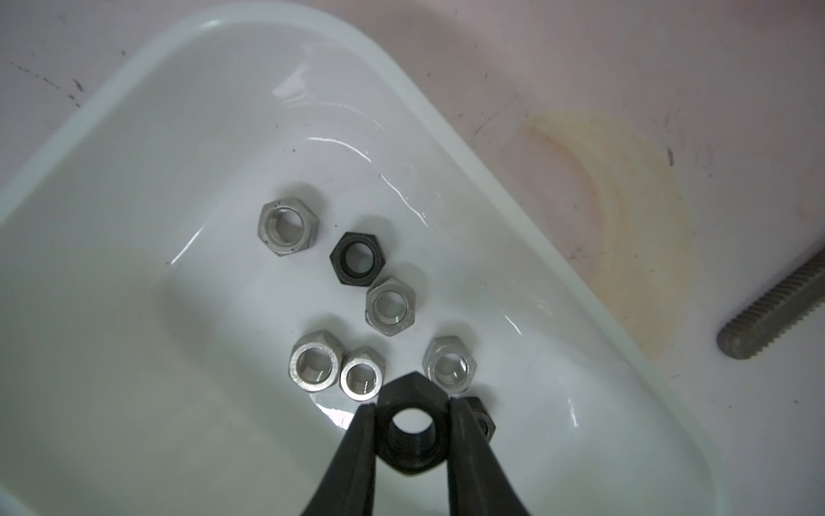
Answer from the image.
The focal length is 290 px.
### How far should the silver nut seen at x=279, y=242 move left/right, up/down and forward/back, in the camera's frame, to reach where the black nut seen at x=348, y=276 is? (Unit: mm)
32 mm right, then 15 mm down, then 1 mm forward

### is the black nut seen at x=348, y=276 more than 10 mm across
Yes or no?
yes

